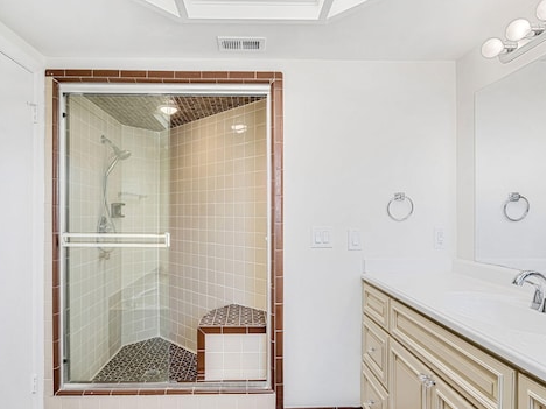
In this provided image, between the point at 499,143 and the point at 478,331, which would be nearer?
the point at 478,331

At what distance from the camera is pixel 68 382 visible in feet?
6.63

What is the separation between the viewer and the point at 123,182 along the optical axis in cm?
235

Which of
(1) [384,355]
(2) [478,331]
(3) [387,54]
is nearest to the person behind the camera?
(2) [478,331]

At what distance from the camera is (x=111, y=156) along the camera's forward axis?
7.60 feet

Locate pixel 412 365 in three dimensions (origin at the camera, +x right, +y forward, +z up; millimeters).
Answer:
(567, 1448, -660)

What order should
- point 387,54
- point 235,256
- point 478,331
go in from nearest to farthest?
1. point 478,331
2. point 387,54
3. point 235,256

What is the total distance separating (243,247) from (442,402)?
1747 mm

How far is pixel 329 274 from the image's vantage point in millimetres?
2112

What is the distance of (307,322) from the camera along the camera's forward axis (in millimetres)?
2091

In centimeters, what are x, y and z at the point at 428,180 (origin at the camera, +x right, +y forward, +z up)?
(93, 218, 14)

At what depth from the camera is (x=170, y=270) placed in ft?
8.18

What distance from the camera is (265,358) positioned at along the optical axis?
220cm

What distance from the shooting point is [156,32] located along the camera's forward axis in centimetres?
178

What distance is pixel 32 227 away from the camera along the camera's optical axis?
74.3 inches

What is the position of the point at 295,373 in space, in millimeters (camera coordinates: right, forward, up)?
(132, 2065, -1004)

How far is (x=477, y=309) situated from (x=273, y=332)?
1.05m

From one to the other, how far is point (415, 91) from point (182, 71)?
1388 mm

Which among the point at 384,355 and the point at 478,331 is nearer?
the point at 478,331

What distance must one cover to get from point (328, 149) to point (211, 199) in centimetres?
112

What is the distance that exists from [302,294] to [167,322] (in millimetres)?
1059

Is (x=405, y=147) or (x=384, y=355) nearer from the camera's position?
(x=384, y=355)

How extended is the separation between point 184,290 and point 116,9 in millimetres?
1828
